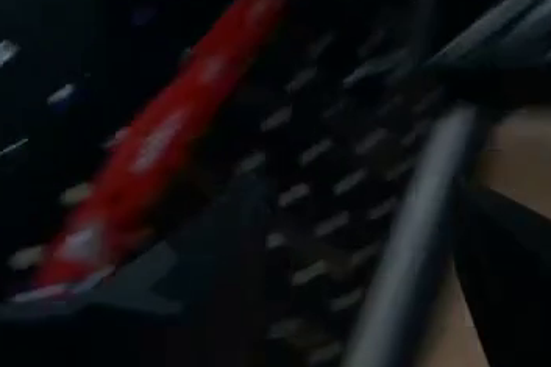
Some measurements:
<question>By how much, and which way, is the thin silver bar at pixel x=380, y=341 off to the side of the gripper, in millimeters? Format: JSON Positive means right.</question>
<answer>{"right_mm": 28}</answer>
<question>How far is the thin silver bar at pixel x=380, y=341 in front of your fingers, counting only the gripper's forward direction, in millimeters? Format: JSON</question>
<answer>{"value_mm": 150}</answer>
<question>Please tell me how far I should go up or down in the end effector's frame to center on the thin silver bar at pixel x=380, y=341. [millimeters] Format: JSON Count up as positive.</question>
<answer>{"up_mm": -186}</answer>
